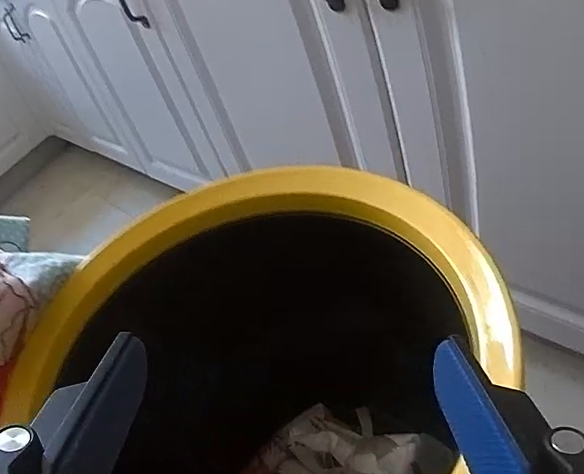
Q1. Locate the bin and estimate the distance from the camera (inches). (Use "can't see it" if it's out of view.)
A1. column 295, row 185, 11.5 inches

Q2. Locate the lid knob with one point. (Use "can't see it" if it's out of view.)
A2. can't see it

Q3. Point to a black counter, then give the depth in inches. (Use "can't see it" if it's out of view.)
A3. can't see it

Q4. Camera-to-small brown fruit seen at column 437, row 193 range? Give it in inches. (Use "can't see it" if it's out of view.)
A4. can't see it

